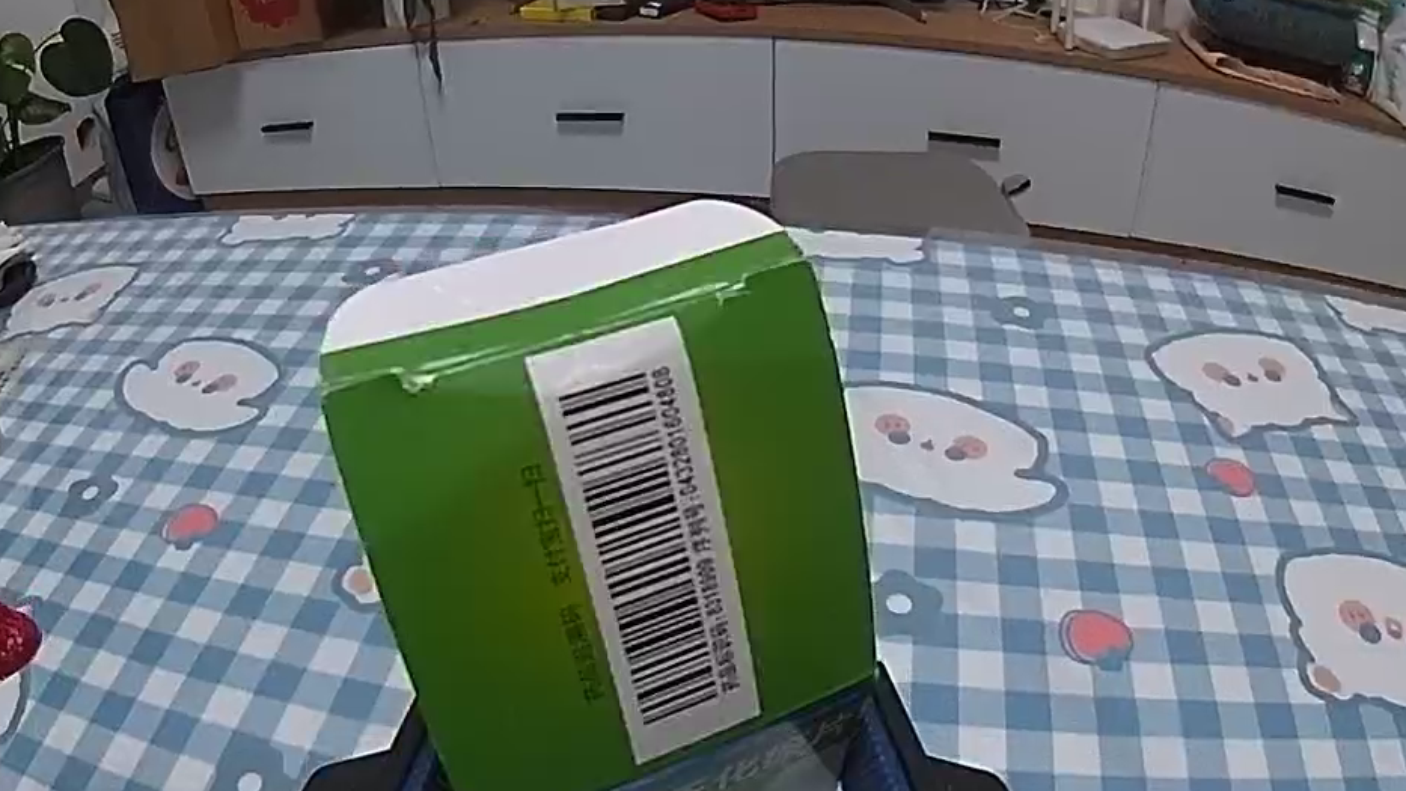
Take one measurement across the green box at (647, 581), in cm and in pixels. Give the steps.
Physical size ≈ 4.6 cm
Endpoints: (399, 645), (860, 527)
Size in the image = √((860 - 399)² + (645 - 527)²) = 476 px
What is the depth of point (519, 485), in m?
0.08
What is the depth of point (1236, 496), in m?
0.33
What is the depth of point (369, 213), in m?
0.55
